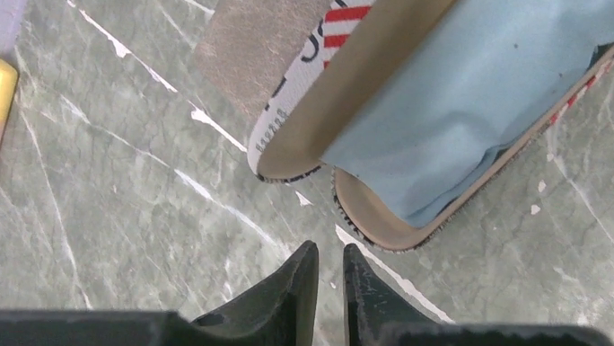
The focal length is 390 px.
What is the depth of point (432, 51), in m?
0.161
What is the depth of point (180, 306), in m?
0.261
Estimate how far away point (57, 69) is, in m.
0.269
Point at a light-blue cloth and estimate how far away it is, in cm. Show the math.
Pixel: (504, 57)
Opposite edges: (444, 17), (537, 118)
Span in pixels = sqrt((537 - 444)**2 + (118 - 17)**2) = 137 px
Real span ~ 5.8 cm
Depth = focal length * real span / span in pixels = 390 * 5.8 / 137 = 16.5 cm
